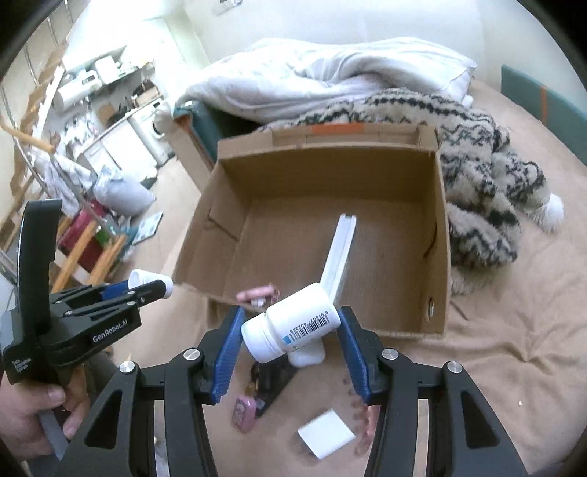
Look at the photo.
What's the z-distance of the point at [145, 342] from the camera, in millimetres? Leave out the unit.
302
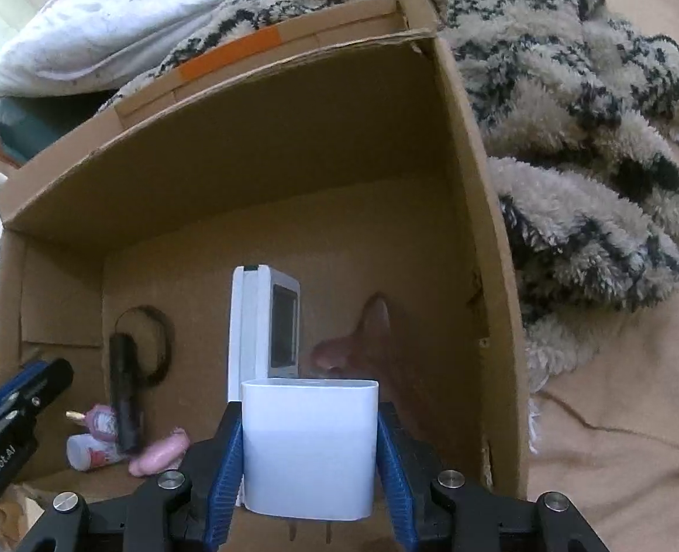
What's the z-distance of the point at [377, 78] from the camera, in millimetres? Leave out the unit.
122
